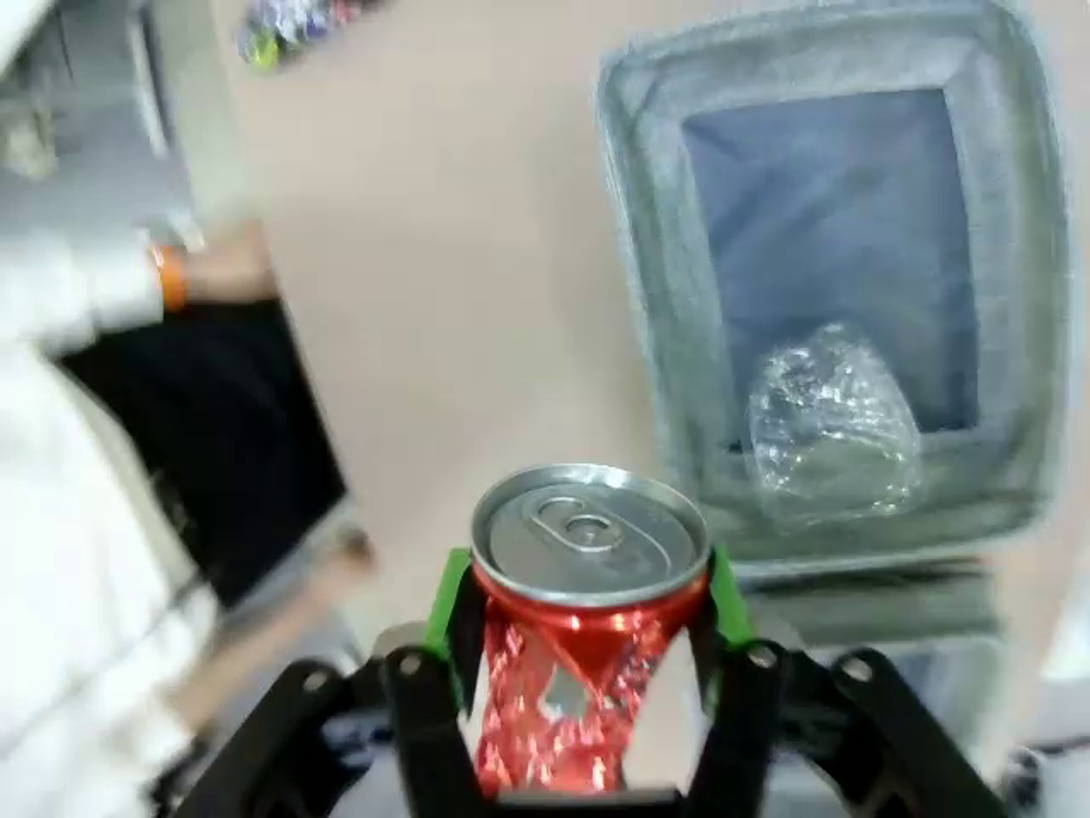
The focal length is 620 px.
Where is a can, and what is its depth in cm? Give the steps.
Pixel: (591, 554)
Edge pixels: (486, 627), (682, 627)
Size in the image = 682 - 486 = 196 px
Physical size ≈ 4.2 cm
Distance from the camera = focal length * physical size / size in the image = 620 * 4.2 / 196 = 13.3 cm
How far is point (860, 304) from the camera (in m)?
0.319
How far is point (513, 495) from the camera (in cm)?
14.1
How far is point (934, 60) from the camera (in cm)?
24.0
